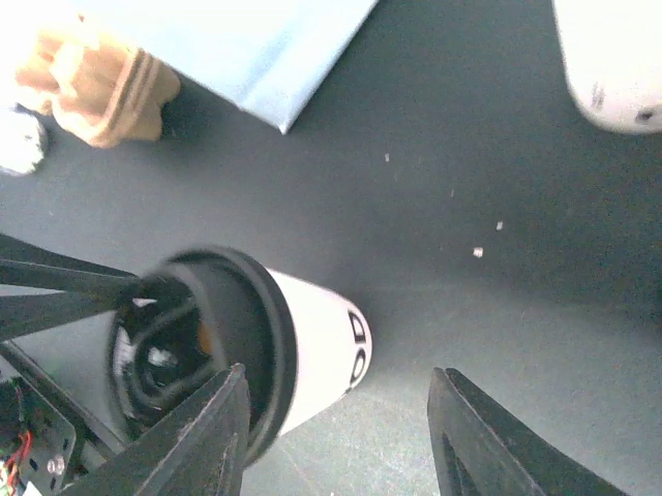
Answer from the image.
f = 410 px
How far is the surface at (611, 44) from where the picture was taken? 13.0 centimetres
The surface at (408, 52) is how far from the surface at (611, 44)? 14.3 centimetres
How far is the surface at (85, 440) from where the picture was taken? 34.6 centimetres
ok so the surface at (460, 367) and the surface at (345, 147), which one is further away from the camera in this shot the surface at (345, 147)
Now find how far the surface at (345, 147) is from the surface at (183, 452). 22.6 centimetres
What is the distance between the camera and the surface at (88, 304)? 15.7 centimetres
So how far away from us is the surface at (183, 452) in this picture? 6.7 centimetres
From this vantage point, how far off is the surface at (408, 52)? 25.4 centimetres
